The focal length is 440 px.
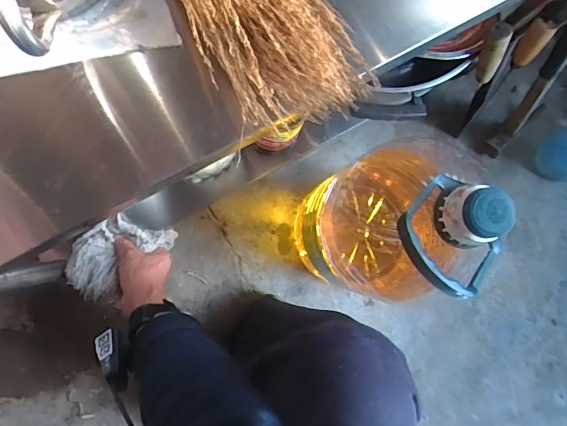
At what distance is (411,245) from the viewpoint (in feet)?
1.143

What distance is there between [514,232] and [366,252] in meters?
0.306

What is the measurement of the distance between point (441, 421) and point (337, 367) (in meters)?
0.587

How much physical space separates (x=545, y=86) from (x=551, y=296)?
408 mm

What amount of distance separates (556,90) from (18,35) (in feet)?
3.026

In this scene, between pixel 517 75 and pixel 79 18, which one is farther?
pixel 517 75

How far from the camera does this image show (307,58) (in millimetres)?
279

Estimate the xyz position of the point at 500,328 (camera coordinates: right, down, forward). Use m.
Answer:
(0.401, 0.213, 0.811)

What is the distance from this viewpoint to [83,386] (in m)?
0.737

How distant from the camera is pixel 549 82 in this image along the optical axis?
65.7cm

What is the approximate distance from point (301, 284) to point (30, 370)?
0.477m

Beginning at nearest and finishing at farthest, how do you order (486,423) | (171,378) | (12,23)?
(12,23) → (171,378) → (486,423)

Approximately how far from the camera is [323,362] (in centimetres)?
33.0

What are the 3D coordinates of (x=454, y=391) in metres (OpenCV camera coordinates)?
(0.308, 0.322, 0.793)

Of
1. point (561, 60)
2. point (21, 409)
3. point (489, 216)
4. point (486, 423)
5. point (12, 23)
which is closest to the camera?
point (12, 23)

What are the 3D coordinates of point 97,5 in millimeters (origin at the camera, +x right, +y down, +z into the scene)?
(-136, -152, 323)

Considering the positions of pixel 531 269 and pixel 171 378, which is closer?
pixel 171 378

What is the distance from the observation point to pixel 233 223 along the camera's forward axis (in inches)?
30.36

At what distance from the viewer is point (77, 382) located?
28.89 inches

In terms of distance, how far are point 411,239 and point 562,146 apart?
62.8cm

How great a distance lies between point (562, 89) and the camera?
0.842 meters

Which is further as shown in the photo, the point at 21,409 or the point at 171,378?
the point at 21,409

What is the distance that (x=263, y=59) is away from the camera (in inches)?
11.27
